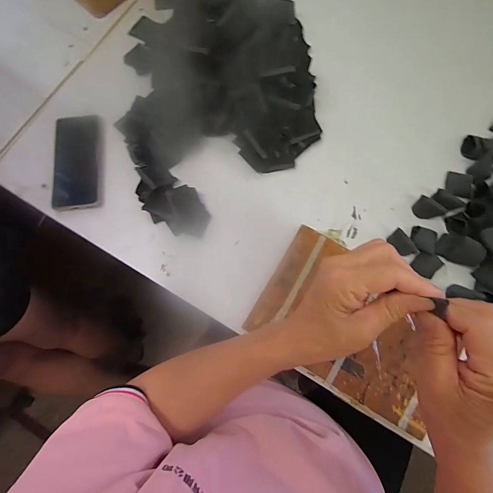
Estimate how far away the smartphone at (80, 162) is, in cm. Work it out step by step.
Edges: (79, 116), (78, 209)
Real span across the view: about 15.2 cm
Apparent span = sqrt((79 - 78)^2 + (209 - 116)^2) = 93 px
Focal length: about 300 px
Depth = focal length * real span / apparent span = 300 * 15.2 / 93 = 49.0 cm
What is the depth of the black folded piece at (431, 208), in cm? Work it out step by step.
Edges: (419, 197), (444, 214)
Real span across the view: about 4.6 cm
Apparent span = sqrt((444 - 419)^2 + (214 - 197)^2) = 30 px
Depth = focal length * real span / apparent span = 300 * 4.6 / 30 = 46.0 cm
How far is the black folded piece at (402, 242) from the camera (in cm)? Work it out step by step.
Edges: (393, 232), (414, 254)
Real span across the view: about 4.5 cm
Apparent span = sqrt((414 - 393)^2 + (254 - 232)^2) = 30 px
Depth = focal length * real span / apparent span = 300 * 4.5 / 30 = 45.0 cm
